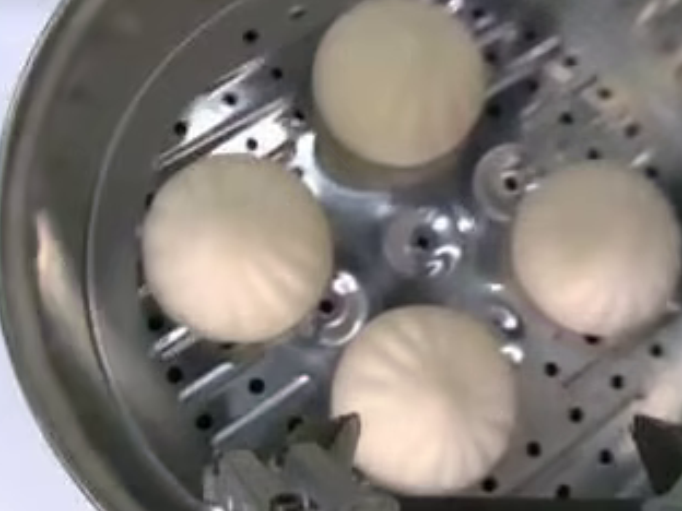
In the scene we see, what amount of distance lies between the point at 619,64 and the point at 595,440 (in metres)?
0.181

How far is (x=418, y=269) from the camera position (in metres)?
0.323

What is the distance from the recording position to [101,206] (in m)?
0.326

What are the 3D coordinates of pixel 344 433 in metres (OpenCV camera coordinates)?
(0.002, 0.050, 0.203)

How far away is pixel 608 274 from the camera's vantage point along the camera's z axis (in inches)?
10.95

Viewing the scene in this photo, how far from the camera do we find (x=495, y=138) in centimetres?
33.6

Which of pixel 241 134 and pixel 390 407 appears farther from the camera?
pixel 241 134

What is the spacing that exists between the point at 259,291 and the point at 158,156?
3.75 inches

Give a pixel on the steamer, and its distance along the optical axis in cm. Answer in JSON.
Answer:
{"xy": [64, 184], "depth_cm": 29.9}

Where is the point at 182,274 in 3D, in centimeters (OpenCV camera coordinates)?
(-5.6, 0.7, 27.5)

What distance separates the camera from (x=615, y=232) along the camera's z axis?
0.276 m

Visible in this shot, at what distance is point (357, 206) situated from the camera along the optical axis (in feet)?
1.082

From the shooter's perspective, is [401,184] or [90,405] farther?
[401,184]

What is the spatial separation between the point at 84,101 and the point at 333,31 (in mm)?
104

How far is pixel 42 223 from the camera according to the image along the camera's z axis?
276 millimetres

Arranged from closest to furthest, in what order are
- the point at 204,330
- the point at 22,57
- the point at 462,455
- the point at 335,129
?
the point at 462,455
the point at 204,330
the point at 335,129
the point at 22,57

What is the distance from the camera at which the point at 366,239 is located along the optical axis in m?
0.326

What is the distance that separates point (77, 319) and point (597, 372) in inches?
8.71
